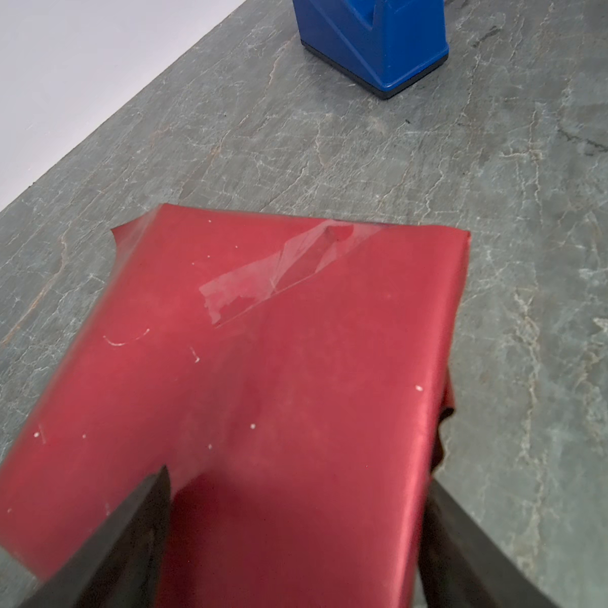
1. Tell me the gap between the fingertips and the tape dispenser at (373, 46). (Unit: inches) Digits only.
11.5
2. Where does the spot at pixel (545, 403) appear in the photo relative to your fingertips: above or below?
above
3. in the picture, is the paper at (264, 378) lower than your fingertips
no
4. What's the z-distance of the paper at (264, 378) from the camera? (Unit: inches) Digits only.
4.1
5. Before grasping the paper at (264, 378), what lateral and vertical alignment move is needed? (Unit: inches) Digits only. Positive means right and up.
-0.2, 0.8
